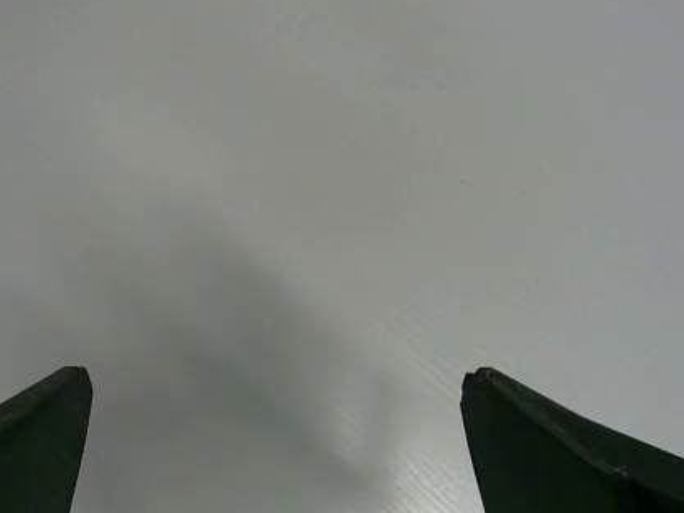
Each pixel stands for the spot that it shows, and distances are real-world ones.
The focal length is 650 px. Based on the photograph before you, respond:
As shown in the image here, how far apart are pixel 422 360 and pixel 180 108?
167 mm

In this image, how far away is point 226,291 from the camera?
0.296 meters

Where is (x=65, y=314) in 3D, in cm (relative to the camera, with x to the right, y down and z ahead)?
(-12.8, 2.7, 28.8)

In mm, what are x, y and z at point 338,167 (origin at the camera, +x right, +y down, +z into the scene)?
(-2, -42, 314)

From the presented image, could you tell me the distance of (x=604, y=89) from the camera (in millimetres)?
333

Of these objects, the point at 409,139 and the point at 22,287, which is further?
the point at 409,139

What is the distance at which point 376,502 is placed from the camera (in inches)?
11.04

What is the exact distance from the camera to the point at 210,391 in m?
0.285

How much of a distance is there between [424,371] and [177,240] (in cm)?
12.9

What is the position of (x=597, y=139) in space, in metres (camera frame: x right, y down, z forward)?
(0.123, -0.056, 0.327)

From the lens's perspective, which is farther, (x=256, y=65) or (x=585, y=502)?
(x=256, y=65)

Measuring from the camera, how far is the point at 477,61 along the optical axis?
1.088 ft

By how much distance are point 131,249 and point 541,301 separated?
19.2 centimetres

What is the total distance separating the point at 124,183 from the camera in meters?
0.304

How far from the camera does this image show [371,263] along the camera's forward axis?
0.999 ft

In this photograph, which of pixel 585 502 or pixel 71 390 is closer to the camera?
pixel 585 502

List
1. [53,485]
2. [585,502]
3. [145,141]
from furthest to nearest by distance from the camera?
1. [145,141]
2. [53,485]
3. [585,502]

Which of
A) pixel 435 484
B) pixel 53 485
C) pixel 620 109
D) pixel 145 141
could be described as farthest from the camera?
pixel 620 109

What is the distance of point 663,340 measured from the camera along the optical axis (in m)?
0.306

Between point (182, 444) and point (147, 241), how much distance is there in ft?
0.310

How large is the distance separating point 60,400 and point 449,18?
0.281 meters

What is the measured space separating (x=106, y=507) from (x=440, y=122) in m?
0.236

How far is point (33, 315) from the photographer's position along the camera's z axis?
28.7 cm
